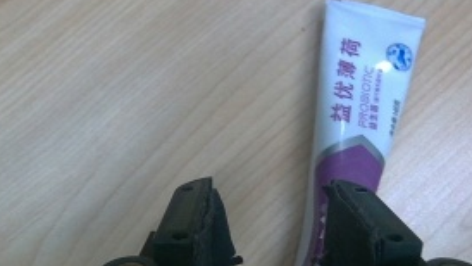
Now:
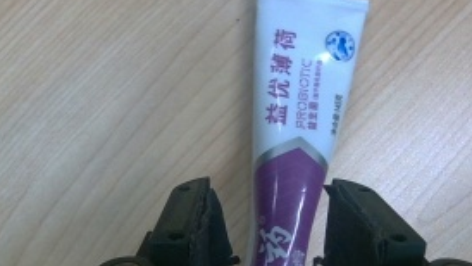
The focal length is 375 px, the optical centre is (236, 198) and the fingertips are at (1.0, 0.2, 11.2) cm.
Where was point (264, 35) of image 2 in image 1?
[331, 42]
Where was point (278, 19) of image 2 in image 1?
[344, 30]
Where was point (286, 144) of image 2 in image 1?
[349, 140]
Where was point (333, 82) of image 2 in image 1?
[392, 88]
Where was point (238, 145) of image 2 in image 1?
[298, 142]
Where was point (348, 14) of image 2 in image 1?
[407, 29]
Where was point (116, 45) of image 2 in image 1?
[190, 45]
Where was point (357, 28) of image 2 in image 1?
[415, 42]
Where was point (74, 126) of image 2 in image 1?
[145, 116]
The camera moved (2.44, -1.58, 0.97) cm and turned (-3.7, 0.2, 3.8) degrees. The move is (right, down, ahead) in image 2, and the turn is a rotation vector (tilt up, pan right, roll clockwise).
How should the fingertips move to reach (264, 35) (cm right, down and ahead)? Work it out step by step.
Match in image 1: (331, 42)
Lens distortion: small
Corrected for the turn = (331, 42) rotated by (3.7, -0.2, -3.8) degrees = (321, 7)
Disparity in x = 321 - 264 = 57 px
Pixels from centre = 321 - 236 = 85 px
Depth = (focal length * move right - pixels from centre * move ahead) / disparity = (375 * 2.44 - 85 * 0.97) / 57 = (915 - 82.45) / 57 = 832.55 / 57 = 14.6 cm
Right of the camera = (x - centre x) * depth / focal length = (264 - 236) * 14.6 / 375 = 1.1 cm
Down from the camera = (y - centre y) * depth / focal length = (35 - 198) * 14.6 / 375 = -6.3 cm
Offset = (right, down, depth) - fingertips = (1.1, -6.3, 14.6) - (1.0, 0.2, 11.2) = (0.1, -6.5, 3.4) cm
Would closing now pinch that exact spot? no
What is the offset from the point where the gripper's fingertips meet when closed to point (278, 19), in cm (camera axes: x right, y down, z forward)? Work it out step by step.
Match in image 1: (344, 30)
Lens distortion: small
Corrected for the turn = (344, 30) rotated by (3.7, -0.2, -3.8) degrees = (334, -7)
Disparity in x = 334 - 278 = 56 px
Pixels from centre = 334 - 236 = 98 px
Depth = (focal length * move right - pixels from centre * move ahead) / disparity = (375 * 2.44 - 98 * 0.97) / 56 = (915 - 95.06) / 56 = 819.94 / 56 = 14.6 cm
Right of the camera = (x - centre x) * depth / focal length = (278 - 236) * 14.6 / 375 = 1.6 cm
Down from the camera = (y - centre y) * depth / focal length = (19 - 198) * 14.6 / 375 = -7.0 cm
Offset = (right, down, depth) - fingertips = (1.6, -7.0, 14.6) - (1.0, 0.2, 11.2) = (0.6, -7.2, 3.4) cm
Would closing now pinch that exact spot? no
